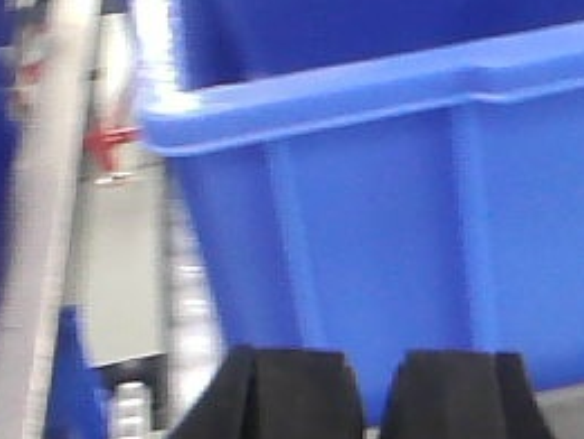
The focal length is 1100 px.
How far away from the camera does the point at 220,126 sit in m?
0.372

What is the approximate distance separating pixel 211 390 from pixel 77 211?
59.8 centimetres

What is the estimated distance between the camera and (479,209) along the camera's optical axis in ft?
1.313

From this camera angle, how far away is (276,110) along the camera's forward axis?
1.217ft

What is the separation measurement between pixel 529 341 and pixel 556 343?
12mm

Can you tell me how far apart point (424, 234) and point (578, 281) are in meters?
0.069

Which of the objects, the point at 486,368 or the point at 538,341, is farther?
the point at 538,341

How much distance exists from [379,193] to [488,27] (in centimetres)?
47.0

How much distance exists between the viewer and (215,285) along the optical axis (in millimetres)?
434

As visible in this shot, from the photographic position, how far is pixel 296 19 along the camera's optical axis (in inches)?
32.34

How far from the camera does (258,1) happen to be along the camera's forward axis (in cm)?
80.3

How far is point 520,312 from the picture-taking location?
433mm

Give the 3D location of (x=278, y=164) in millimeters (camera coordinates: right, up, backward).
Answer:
(-5, 19, -388)

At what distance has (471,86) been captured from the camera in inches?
14.65

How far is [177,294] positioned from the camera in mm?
765

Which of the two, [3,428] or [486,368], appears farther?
[3,428]

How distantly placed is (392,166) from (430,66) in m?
0.040

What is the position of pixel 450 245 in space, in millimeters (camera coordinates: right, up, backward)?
(59, -10, -411)

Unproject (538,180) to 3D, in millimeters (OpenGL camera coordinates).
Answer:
(90, 14, -399)
